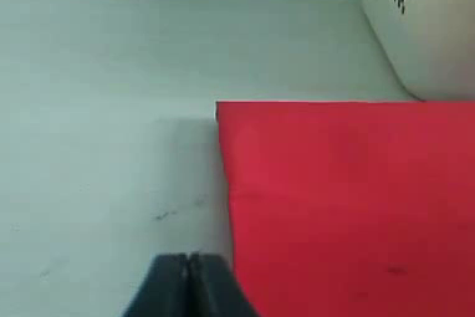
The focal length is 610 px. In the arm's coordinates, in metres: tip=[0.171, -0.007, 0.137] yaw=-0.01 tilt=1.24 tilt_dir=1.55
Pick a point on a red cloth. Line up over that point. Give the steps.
Red cloth: at (403, 261)
Where the gripper would land: below the picture
Gap right in the picture ~ 0.123 m
Gap up in the picture ~ 0.146 m
Picture right, in the arm's axes = (cos(yaw), sin(yaw)) = (cos(-0.01), sin(-0.01)) = (1.000, -0.010)
Picture up, in the arm's axes = (-sin(yaw), cos(yaw)) = (0.010, 1.000)
Move = gap right * picture right + gap up * picture up = 0.123 * (1.000, -0.010) + 0.146 * (0.010, 1.000) = (0.124, 0.145) m
Target = tip + move = (0.171, -0.007) + (0.124, 0.145) = (0.295, 0.138) m
Length of the move = sqrt(0.124**2 + 0.145**2) = 0.191 m
Already lined up (within 0.02 m)? 0.191 >= 0.02, so no
